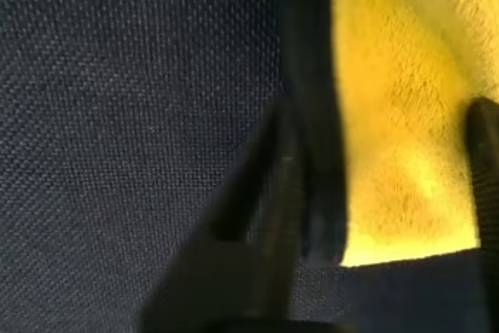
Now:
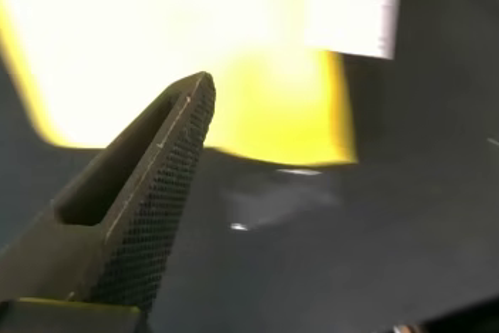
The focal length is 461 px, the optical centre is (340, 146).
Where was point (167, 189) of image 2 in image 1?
on the gripper
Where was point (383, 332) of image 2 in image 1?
out of view
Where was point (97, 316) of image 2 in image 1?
on the gripper
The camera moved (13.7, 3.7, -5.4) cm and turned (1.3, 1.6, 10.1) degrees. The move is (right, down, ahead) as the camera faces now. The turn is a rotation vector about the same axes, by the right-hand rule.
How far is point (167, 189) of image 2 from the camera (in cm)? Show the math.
In image 1: it moves with the camera, so can't triangulate
Depth ~ 9.4 cm
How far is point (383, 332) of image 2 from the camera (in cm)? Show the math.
In image 1: out of view, so can't triangulate
Depth ~ 31.4 cm
